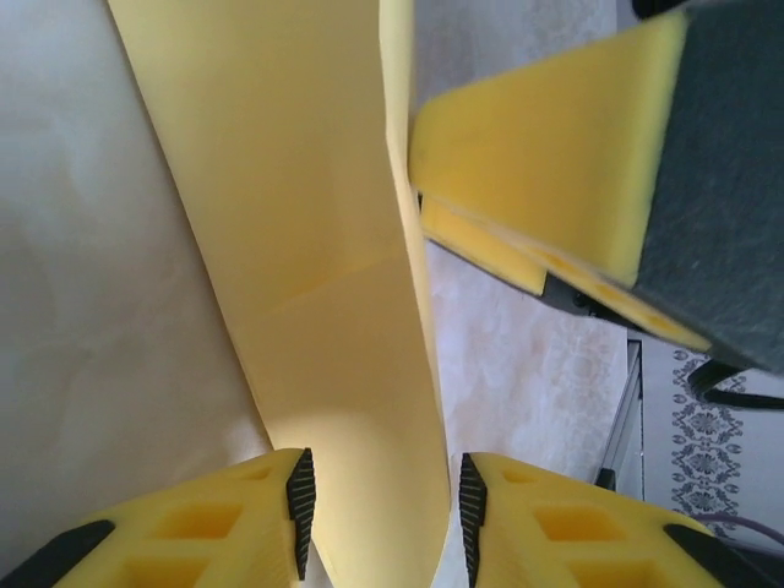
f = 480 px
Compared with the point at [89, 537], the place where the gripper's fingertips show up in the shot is higher.
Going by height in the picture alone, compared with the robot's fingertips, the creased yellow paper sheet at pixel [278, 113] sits higher.
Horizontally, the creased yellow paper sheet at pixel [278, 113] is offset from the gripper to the left.
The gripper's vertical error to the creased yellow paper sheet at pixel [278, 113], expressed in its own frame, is 2.5 inches up.
